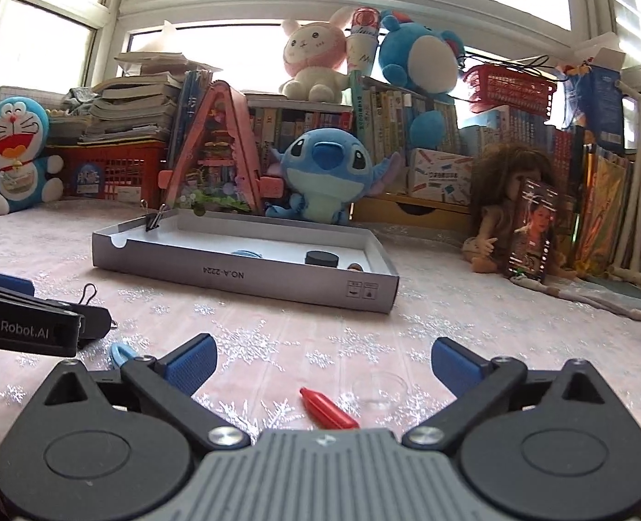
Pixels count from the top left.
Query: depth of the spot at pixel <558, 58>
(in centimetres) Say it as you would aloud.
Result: sixty-six centimetres
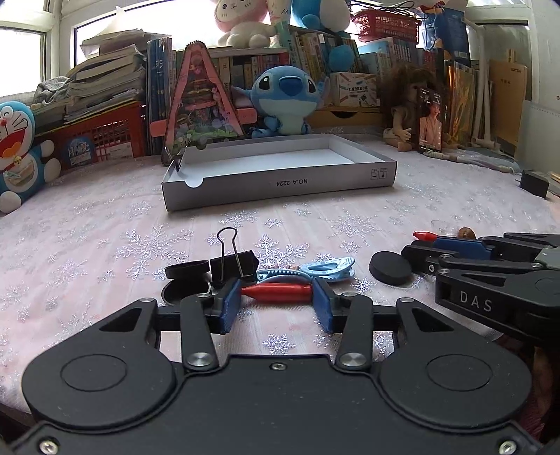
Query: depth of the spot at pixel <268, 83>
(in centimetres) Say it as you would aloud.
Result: forty-eight centimetres
